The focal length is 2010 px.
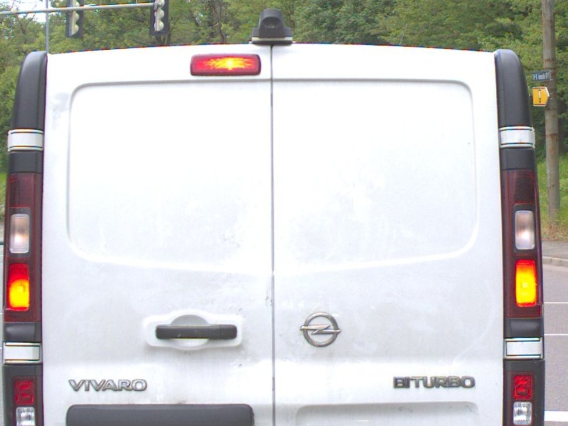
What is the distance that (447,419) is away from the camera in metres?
6.57

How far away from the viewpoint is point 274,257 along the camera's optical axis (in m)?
6.54

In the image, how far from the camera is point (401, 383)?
659cm

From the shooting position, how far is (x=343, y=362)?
6.57m

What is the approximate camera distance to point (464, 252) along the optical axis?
6.59 m

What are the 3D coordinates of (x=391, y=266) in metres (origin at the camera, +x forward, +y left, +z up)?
(6.55, -0.35, -0.17)

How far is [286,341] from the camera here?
6.56m

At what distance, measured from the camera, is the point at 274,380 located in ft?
21.5

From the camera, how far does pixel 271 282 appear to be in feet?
21.6

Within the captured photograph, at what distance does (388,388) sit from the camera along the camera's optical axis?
6552mm

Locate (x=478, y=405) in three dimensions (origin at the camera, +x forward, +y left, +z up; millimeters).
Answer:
(6571, -637, -625)
